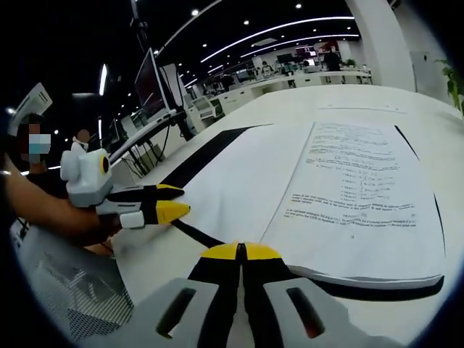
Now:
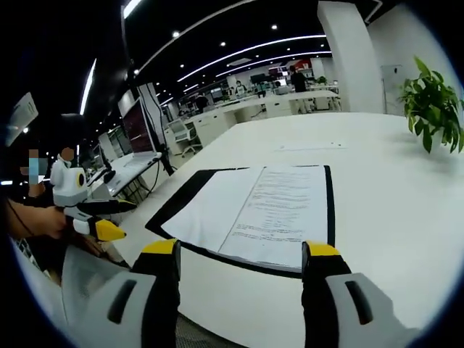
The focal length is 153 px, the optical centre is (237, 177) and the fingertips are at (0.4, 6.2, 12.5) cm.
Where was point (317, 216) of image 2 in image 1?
[420, 182]
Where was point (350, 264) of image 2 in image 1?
out of view
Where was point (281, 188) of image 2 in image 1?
[352, 142]
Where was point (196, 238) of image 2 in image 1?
[211, 220]
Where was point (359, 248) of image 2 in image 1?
out of view
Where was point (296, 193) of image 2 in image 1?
[375, 149]
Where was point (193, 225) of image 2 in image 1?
[209, 197]
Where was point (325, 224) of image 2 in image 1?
[431, 196]
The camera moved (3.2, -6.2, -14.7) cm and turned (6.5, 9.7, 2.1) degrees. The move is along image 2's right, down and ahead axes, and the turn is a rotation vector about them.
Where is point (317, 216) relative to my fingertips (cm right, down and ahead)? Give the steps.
Match in image 1: (420, 182)
Lens distortion: too large to triangulate
Depth: about 25.3 cm
Right of the camera: about 14.8 cm
Down from the camera: about 7.2 cm
Offset = (right, down, depth) - fingertips = (14.8, 7.2, 25.3) - (0.4, 6.2, 12.5) = (14.4, 1.0, 12.8) cm
Between the fingers? no
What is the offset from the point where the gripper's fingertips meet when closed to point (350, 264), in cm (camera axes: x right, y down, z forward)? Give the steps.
Match in image 1: out of view, so can't triangulate
Depth: about 15.9 cm
Right of the camera: about 17.4 cm
Down from the camera: about 13.5 cm
Offset = (right, down, depth) - fingertips = (17.4, 13.5, 15.9) - (0.4, 6.2, 12.5) = (17.0, 7.3, 3.4) cm
Between the fingers? no
